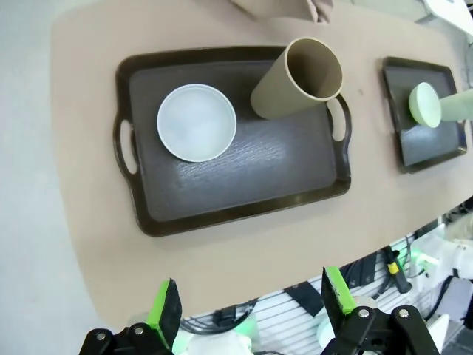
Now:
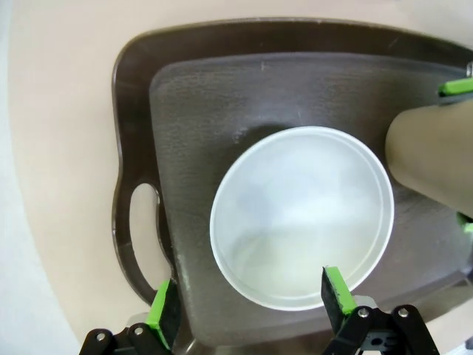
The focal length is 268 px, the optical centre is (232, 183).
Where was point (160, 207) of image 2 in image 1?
[132, 132]
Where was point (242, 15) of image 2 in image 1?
[169, 49]
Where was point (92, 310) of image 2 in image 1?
[89, 199]
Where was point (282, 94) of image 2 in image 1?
[187, 82]
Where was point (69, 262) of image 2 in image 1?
[81, 167]
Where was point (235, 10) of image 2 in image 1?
[166, 48]
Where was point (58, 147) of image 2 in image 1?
[84, 106]
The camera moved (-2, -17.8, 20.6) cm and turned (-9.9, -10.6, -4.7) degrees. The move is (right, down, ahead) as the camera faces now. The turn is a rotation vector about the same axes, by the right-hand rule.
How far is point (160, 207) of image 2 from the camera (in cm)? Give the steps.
Same point in image 1: (132, 132)
Lens distortion: too large to triangulate
Depth ≈ 19.8 cm
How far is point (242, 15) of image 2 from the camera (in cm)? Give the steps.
Same point in image 1: (169, 49)
Lens distortion: too large to triangulate
Depth ≈ 17.2 cm
